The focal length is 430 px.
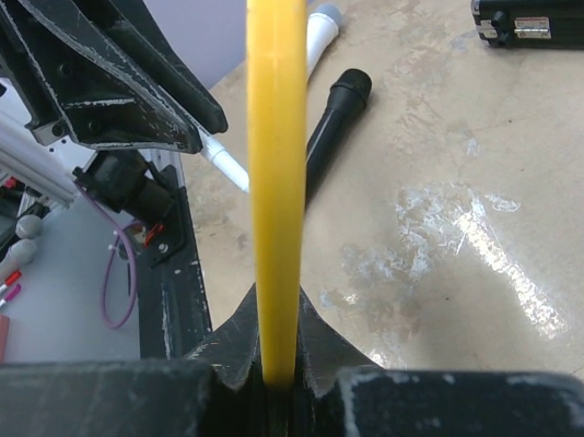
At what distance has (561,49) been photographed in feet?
1.40

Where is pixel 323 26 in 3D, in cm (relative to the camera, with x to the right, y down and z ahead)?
(4.5, -27.8, 63.6)

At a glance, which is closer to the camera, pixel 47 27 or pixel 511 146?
pixel 47 27

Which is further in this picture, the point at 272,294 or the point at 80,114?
the point at 80,114

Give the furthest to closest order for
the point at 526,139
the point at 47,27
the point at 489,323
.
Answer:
the point at 526,139
the point at 489,323
the point at 47,27

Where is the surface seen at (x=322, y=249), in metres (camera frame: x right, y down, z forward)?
(0.032, 0.034, 0.465)

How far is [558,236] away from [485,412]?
0.36m

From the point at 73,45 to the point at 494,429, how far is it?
0.659 feet

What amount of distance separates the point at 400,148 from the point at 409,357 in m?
0.23

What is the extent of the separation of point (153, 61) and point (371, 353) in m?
0.29

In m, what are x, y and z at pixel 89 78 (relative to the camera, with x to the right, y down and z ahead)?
(-0.097, -0.067, 0.206)

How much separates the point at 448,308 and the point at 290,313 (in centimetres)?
31.6

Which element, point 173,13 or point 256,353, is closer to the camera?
point 256,353

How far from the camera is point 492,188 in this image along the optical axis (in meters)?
0.39

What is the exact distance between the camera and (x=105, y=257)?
27.80 inches

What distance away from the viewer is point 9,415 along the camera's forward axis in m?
0.03

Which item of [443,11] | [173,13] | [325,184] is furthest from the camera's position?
[173,13]

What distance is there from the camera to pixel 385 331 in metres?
0.38

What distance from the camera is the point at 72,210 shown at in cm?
88.1

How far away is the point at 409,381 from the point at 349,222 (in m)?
0.43

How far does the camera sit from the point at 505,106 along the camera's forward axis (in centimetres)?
43.0

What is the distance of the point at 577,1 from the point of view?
14.88 inches

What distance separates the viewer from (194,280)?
1.816 feet
